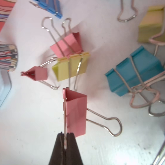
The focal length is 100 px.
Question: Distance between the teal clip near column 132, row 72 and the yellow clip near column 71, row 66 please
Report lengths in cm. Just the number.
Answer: 7.2

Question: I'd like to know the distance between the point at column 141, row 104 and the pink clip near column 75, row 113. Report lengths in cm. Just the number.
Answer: 8.0

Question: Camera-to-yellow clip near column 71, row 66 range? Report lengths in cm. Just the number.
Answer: 13.6

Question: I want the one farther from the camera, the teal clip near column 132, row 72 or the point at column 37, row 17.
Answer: point at column 37, row 17

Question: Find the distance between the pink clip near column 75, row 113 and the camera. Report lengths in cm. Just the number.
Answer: 10.7

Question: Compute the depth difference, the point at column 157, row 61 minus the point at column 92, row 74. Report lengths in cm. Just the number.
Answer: -5.6

